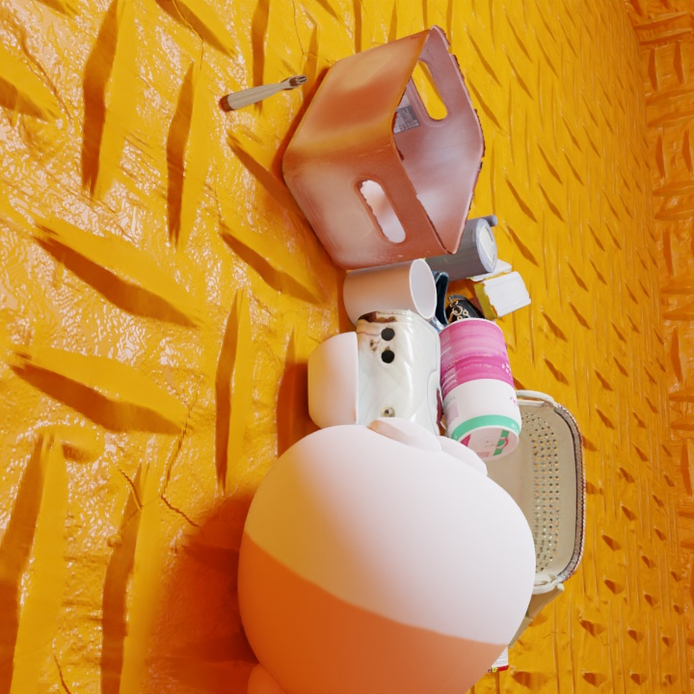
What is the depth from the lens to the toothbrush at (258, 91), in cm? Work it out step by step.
Edges: (221, 105), (307, 80)
Physical size across the line of sight ≈ 9.7 cm
Apparent size = √((307 - 221)² + (105 - 80)²) = 90 px
Focal length ≈ 880 px
Distance from the camera = focal length × physical size / apparent size = 880 × 9.7 / 90 = 94.8 cm
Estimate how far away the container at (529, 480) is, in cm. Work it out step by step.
Edges: (529, 390), (544, 591)
Physical size across the line of sight ≈ 26.6 cm
Apparent size = √((544 - 529)² + (591 - 390)²) = 202 px
Distance from the camera = focal length × physical size / apparent size = 880 × 26.6 / 202 = 115.9 cm
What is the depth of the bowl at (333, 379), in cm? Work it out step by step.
Edges: (334, 335), (333, 426)
Physical size across the line of sight ≈ 9.6 cm
Apparent size = √((334 - 333)² + (426 - 335)²) = 91 px
Distance from the camera = focal length × physical size / apparent size = 880 × 9.6 / 91 = 92.8 cm
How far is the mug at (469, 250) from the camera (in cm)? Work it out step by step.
Edges: (425, 258), (498, 258)
Physical size across the line of sight ≈ 10.5 cm
Apparent size = 498 - 425 = 73 px
Distance from the camera = focal length × physical size / apparent size = 880 × 10.5 / 73 = 126.6 cm
